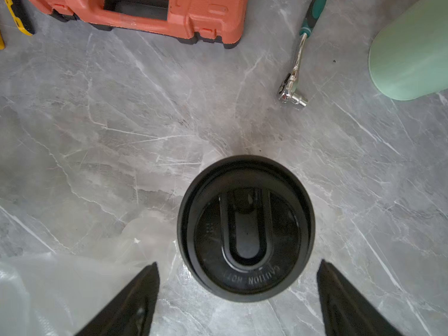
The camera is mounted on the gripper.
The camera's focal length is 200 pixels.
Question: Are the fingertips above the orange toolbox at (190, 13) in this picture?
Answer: no

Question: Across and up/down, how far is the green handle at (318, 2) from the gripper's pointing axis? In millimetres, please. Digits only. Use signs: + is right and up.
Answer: (110, 148)

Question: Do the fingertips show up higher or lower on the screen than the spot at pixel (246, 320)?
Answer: higher

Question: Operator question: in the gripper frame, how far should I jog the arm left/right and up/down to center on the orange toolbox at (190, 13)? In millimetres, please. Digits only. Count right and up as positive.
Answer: (-52, 129)

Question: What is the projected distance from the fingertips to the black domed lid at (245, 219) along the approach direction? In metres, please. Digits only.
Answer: 0.026

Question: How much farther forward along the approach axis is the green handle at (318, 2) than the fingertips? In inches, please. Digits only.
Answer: 10.3

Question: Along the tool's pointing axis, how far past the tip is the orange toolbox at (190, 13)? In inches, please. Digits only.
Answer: 8.4

